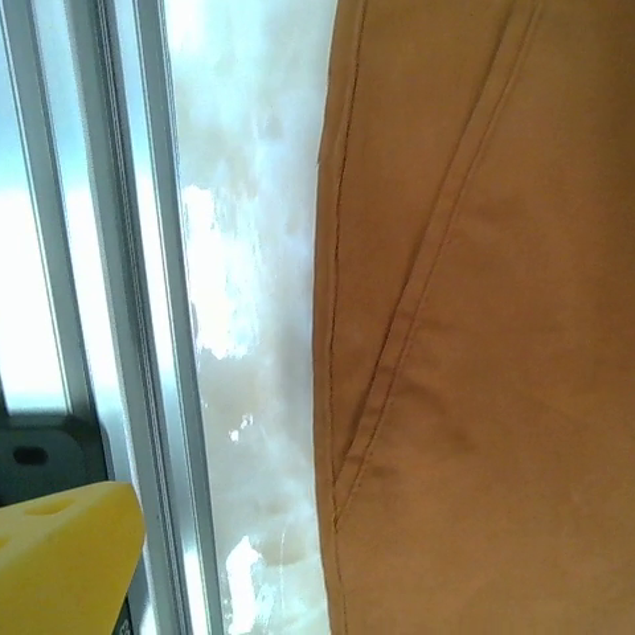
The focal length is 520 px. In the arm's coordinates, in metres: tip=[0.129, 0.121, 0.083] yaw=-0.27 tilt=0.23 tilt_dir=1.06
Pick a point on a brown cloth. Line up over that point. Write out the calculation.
Brown cloth: at (572, 267)
Going straight down, the gripper lands at: (388, 378)
Error right in the image ≈ 0.057 m
Error up in the image ≈ 0.035 m
Image right, in the arm's axes = (cos(yaw), sin(yaw)) = (cos(-0.27), sin(-0.27)) = (0.964, -0.267)
Image up, in the arm's axes = (-sin(yaw), cos(yaw)) = (0.267, 0.964)
Move = error right * image right + error up * image up = 0.057 * (0.964, -0.267) + 0.035 * (0.267, 0.964) = (0.064, 0.019) m
Target = tip + move = (0.129, 0.121) + (0.064, 0.019) = (0.193, 0.140) m
Distance to move = sqrt(0.064^2 + 0.019^2) = 0.067 m
Already lined up (within 0.02 m)? 0.067 >= 0.02, so no
